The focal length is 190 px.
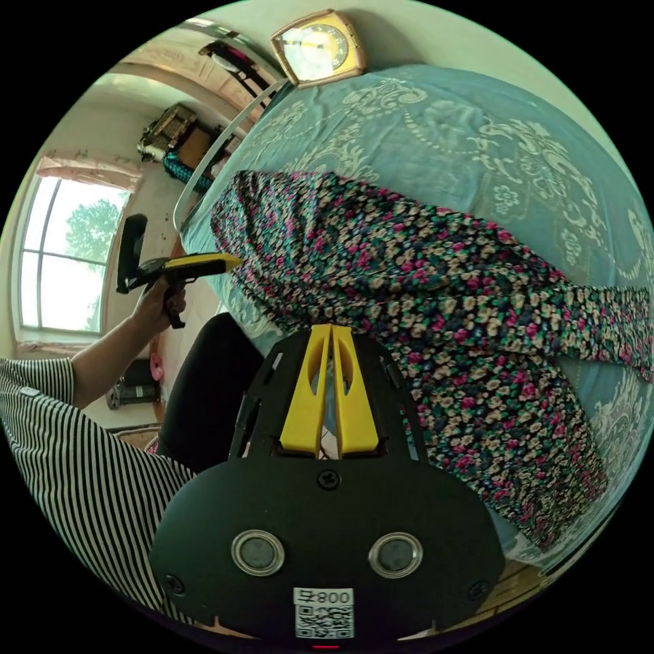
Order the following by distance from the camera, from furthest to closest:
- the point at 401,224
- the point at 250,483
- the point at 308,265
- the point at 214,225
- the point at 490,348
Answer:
the point at 214,225 > the point at 308,265 > the point at 401,224 > the point at 490,348 > the point at 250,483

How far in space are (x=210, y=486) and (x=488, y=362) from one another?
28.5cm

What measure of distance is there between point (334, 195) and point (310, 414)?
0.350 m

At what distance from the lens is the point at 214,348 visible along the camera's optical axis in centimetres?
42.5

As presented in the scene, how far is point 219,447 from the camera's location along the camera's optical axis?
0.386 meters

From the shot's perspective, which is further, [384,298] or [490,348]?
[384,298]

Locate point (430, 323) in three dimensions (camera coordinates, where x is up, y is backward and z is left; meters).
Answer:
(0.013, -0.222, -0.131)

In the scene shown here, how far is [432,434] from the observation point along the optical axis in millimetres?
218

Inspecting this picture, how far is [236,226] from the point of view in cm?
46.0

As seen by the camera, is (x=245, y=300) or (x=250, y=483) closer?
(x=250, y=483)

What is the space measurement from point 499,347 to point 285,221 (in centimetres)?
44.9

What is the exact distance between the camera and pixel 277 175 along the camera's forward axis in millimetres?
400

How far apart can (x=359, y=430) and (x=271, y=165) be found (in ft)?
2.353

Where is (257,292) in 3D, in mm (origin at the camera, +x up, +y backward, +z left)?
(89, -396, 152)

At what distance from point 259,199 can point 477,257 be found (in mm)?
517

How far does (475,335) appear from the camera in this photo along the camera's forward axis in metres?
0.191

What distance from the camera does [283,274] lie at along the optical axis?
1.176ft

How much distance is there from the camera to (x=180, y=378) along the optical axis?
0.393m

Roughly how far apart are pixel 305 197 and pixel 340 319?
0.910 feet

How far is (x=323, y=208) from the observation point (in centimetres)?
30.2

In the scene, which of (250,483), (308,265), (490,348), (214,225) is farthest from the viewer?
(214,225)

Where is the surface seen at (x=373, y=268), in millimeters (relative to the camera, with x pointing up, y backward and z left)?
(101, -282, -72)

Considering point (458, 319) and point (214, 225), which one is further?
point (214, 225)
